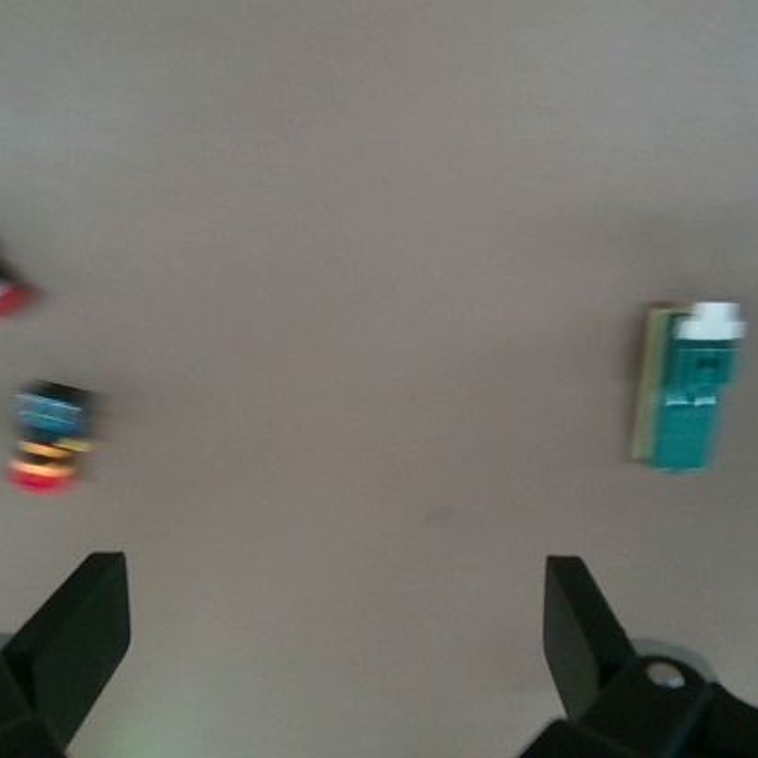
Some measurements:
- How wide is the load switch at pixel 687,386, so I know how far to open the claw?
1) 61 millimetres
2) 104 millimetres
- 1
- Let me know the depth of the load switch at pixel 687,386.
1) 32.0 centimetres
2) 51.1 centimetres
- 2
